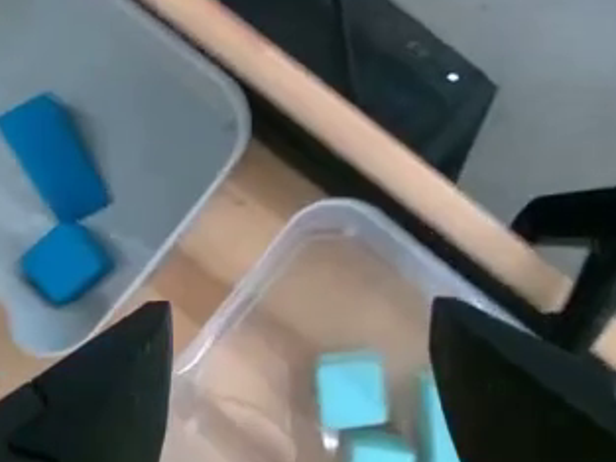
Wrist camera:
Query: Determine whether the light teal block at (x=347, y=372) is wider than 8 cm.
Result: No
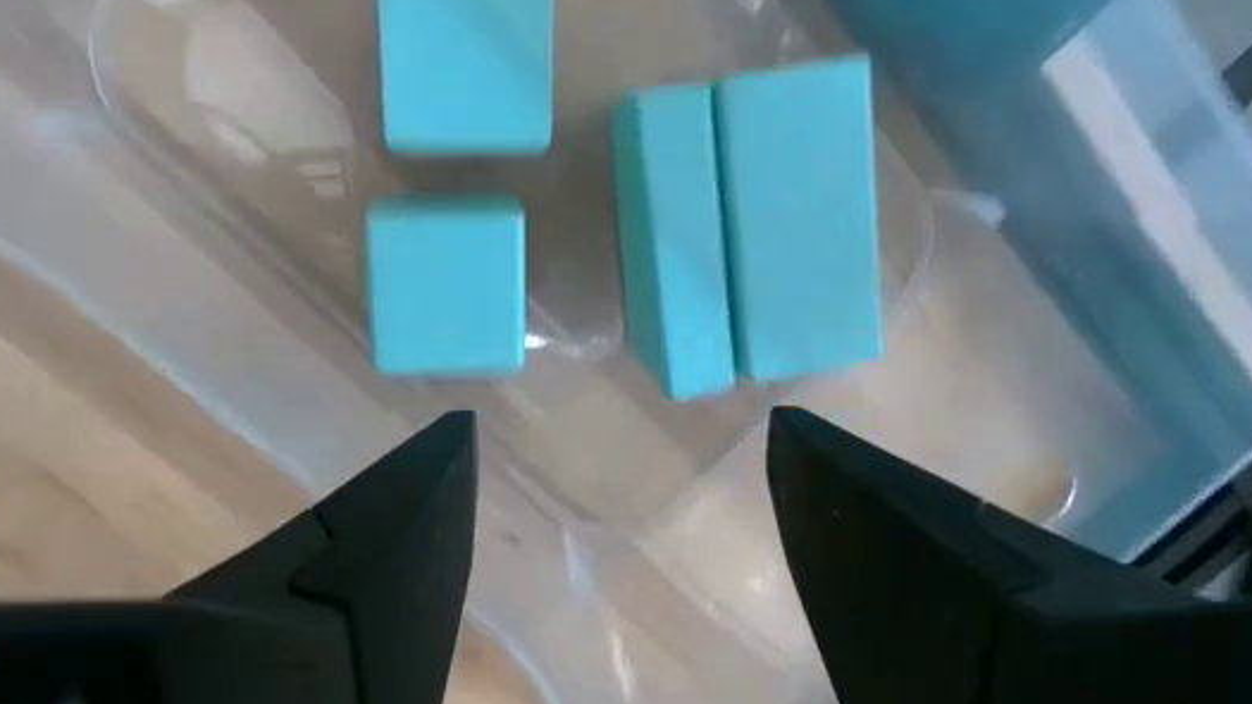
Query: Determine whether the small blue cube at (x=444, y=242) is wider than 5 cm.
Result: No
